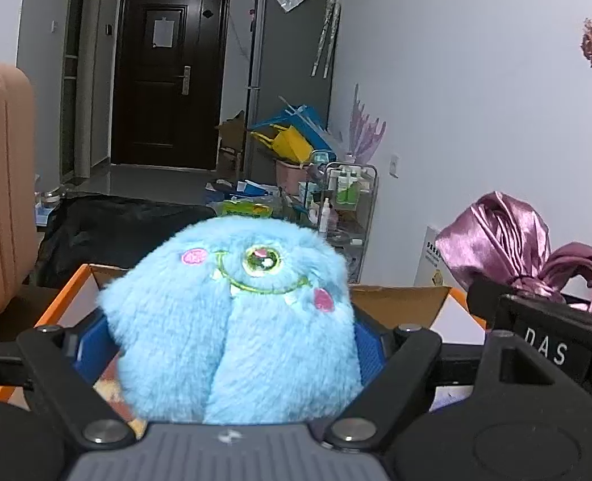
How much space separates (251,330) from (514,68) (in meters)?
1.112

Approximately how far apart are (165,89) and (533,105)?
403.5 cm

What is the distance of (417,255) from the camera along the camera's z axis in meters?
1.493

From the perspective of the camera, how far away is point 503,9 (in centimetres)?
94.5

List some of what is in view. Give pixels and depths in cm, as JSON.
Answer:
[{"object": "fluffy blue monster plush", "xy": [240, 324], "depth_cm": 12.0}, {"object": "open cardboard box", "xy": [399, 298], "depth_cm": 37.1}]

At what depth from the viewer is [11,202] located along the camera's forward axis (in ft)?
0.975

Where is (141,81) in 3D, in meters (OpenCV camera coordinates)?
(-1.612, -1.687, 4.080)

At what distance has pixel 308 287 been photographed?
131mm

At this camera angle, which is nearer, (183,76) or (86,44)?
(86,44)

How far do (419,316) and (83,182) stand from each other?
3.728 meters

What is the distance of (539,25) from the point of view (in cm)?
81.3

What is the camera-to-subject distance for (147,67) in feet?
13.256

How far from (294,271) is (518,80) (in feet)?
3.502

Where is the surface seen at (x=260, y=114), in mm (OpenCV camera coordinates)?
(-224, -828, 2711)

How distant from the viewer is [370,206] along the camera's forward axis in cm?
194.2

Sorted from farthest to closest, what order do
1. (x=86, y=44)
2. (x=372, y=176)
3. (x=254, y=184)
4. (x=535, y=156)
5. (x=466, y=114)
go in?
(x=86, y=44)
(x=254, y=184)
(x=372, y=176)
(x=466, y=114)
(x=535, y=156)

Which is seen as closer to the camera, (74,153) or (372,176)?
(372,176)

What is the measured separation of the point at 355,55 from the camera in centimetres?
225.7
